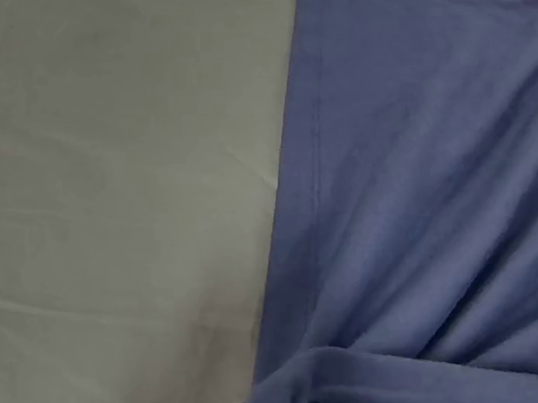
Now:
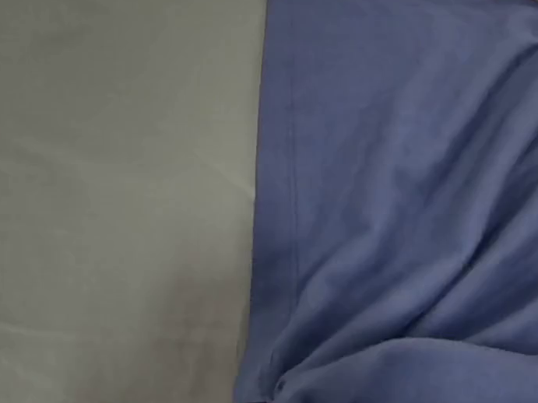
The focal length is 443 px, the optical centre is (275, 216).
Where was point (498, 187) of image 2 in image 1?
[529, 178]
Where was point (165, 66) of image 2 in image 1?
[192, 62]
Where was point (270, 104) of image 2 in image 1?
[296, 98]
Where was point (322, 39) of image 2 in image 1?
[350, 37]
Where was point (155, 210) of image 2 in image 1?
[175, 197]
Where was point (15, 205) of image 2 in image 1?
[37, 191]
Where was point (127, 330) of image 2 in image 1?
[139, 313]
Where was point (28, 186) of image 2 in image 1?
[51, 173]
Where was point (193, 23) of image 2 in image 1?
[222, 23]
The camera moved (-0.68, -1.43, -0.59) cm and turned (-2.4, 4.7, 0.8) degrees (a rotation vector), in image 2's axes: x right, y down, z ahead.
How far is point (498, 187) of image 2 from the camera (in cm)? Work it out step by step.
In image 1: (529, 178)
Lens distortion: too large to triangulate
Depth ≈ 21.7 cm
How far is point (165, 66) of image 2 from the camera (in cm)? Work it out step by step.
In image 1: (192, 62)
Lens distortion: too large to triangulate
Depth ≈ 27.7 cm
